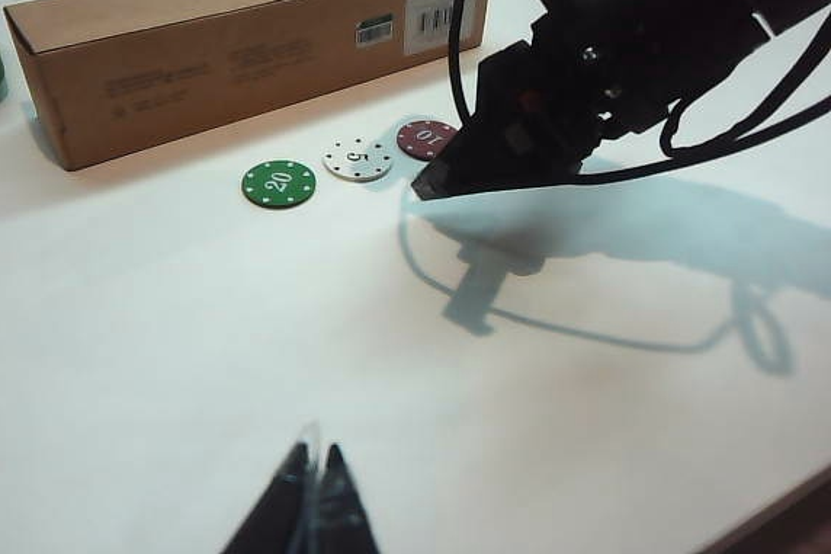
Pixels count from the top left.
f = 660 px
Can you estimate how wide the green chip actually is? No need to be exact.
0.04 metres
